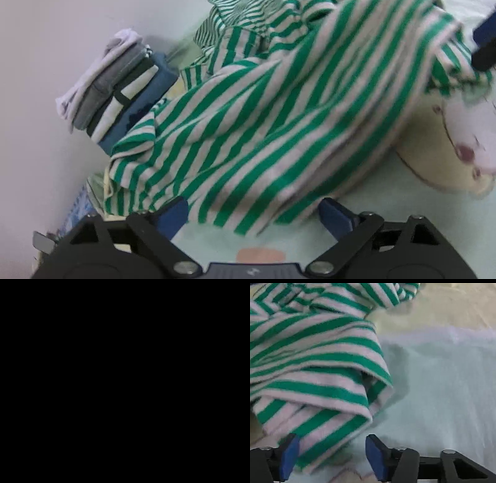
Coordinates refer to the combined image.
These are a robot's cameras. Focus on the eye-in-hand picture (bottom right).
The camera is separated from the spot at (285, 342) by 7.6in.
From the look of it, the spot at (391, 344) is 9.8in from the camera.
Of the spot at (254, 351) and the spot at (464, 328), the one nearer the lens is the spot at (254, 351).
The camera is separated from the spot at (310, 441) by 5.9in.
Given the spot at (481, 357) and the spot at (339, 286), the farther one from the lens is the spot at (339, 286).
